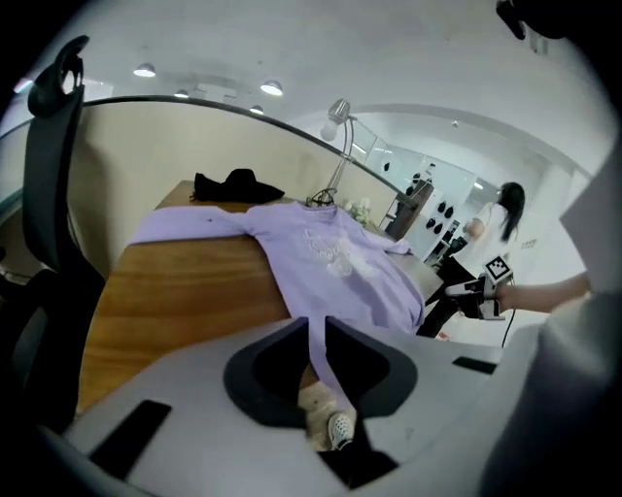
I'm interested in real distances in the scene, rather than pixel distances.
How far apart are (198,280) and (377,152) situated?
4.694 metres

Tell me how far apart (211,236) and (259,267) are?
113 millimetres

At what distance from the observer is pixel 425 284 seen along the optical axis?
0.428 metres

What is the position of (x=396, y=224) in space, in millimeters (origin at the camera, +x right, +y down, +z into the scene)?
(844, -231, 1404)

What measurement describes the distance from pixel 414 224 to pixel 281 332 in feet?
12.175

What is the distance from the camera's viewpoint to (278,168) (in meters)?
0.528

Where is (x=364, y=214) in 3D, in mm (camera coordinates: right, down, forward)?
(259, -170, 725)

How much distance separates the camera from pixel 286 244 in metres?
0.304

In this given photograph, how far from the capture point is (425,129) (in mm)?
2431

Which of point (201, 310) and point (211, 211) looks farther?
point (211, 211)

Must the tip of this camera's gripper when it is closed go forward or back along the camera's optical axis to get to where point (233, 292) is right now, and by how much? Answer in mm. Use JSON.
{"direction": "forward", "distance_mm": 66}

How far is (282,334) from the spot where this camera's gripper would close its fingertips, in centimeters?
4.6

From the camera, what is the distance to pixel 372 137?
3.237 metres

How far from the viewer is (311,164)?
57.9cm

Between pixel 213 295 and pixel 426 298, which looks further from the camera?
pixel 426 298

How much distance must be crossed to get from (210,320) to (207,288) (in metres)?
0.046

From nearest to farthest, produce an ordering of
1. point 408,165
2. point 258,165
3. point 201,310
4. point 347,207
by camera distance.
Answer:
point 201,310, point 258,165, point 347,207, point 408,165

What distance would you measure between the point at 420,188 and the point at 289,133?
1.464 m

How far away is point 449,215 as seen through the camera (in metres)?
2.332

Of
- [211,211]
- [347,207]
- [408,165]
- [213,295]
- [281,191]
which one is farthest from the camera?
[408,165]

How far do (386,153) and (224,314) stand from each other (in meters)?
4.783

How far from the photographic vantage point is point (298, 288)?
0.223 m

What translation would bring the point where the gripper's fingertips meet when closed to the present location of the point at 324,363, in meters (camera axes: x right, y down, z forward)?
(0.003, 0.084, 0.035)

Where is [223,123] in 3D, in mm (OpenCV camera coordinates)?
(-299, -404, 348)

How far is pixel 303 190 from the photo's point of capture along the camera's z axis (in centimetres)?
63.6

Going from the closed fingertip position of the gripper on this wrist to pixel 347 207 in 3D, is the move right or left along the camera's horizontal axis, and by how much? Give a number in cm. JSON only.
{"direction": "right", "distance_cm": 15.0}

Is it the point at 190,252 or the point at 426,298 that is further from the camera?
the point at 426,298
